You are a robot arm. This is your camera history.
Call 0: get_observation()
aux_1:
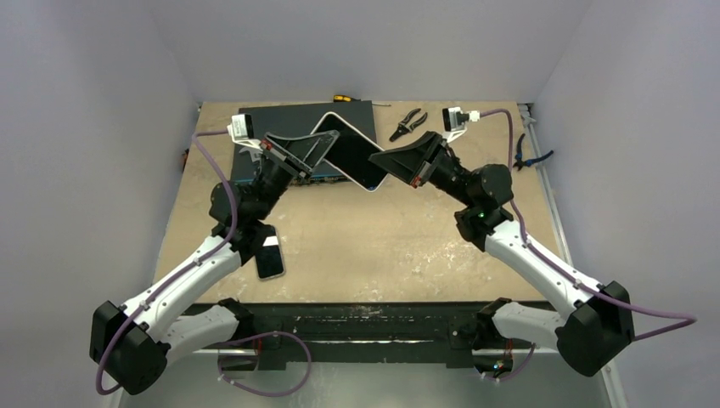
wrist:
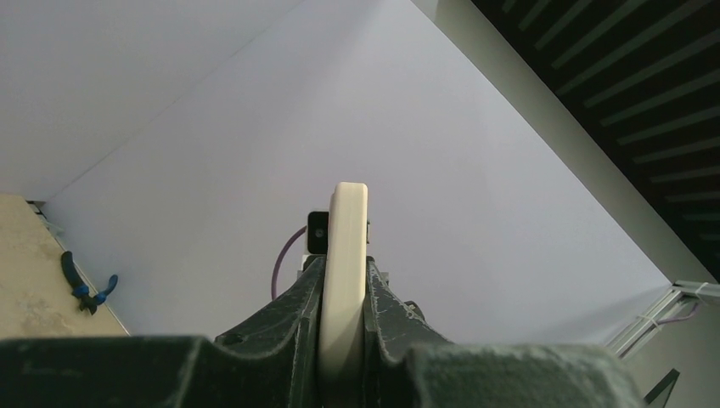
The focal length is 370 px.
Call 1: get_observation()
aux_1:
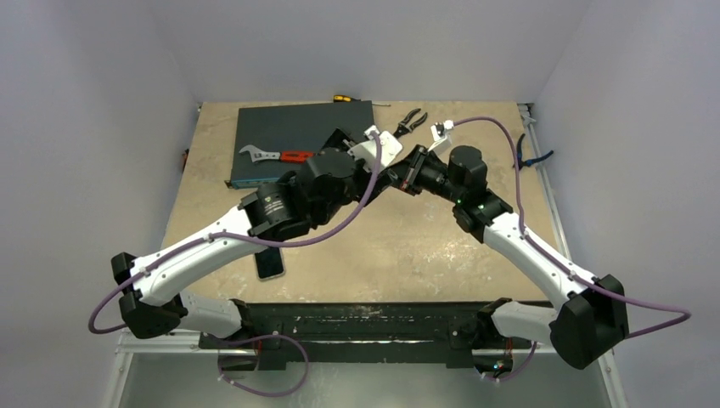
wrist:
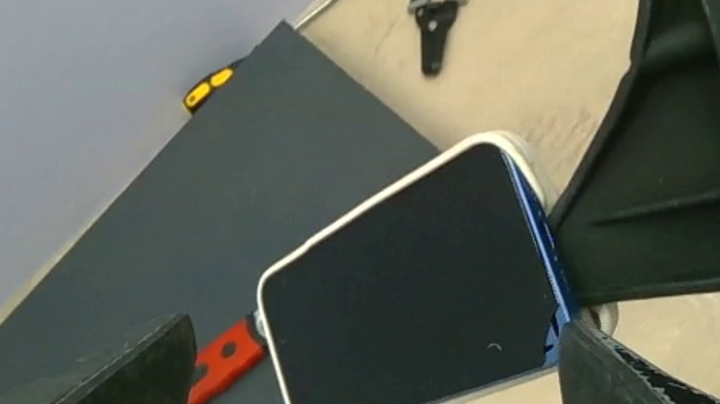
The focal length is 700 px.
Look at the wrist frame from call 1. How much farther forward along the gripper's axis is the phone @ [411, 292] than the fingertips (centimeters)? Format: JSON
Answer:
{"value_cm": 5.7}
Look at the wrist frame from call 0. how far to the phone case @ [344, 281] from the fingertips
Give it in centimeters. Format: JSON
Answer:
{"value_cm": 3.8}
